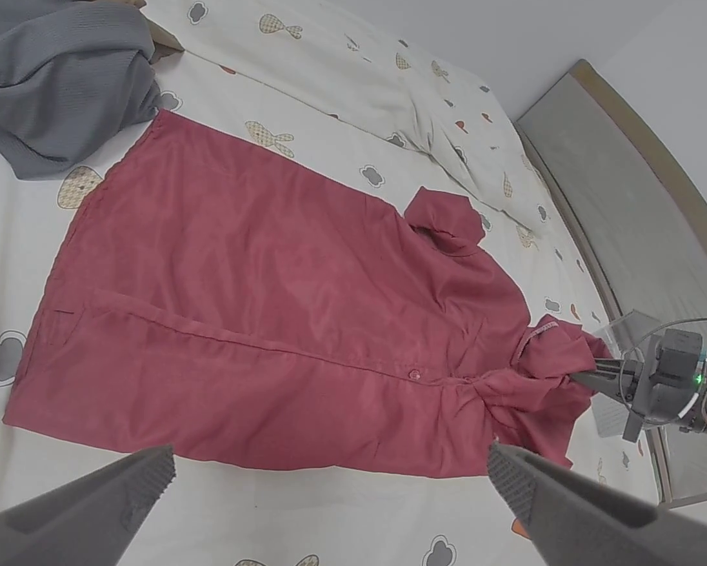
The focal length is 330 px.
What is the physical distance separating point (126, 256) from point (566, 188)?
1.30m

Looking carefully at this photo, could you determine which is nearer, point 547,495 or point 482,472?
point 547,495

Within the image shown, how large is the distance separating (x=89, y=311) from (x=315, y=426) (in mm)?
215

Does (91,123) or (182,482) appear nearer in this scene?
(182,482)

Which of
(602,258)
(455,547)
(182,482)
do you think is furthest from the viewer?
(602,258)

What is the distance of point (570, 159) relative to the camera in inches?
41.93

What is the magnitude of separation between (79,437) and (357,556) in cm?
24.5

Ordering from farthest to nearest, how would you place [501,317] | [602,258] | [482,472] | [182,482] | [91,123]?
1. [602,258]
2. [501,317]
3. [482,472]
4. [91,123]
5. [182,482]

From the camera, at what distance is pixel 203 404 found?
24.0 cm

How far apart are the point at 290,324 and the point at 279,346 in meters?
0.03

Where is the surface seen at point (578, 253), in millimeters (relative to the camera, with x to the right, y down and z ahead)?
(736, -98, 983)

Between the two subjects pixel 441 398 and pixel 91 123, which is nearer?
pixel 91 123

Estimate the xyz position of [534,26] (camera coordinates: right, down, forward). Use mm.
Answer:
(647, -890, 920)

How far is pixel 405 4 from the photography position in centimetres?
82.5

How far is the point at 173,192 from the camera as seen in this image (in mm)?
313

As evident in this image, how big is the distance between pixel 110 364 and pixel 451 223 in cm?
42.6

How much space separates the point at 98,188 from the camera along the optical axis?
0.887 ft

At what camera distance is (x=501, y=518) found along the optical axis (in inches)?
13.32

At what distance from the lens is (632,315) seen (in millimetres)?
536

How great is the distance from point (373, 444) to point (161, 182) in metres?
0.34

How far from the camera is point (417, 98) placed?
1.997 ft

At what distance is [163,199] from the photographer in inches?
11.92

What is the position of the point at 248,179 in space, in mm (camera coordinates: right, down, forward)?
(-121, -120, 366)
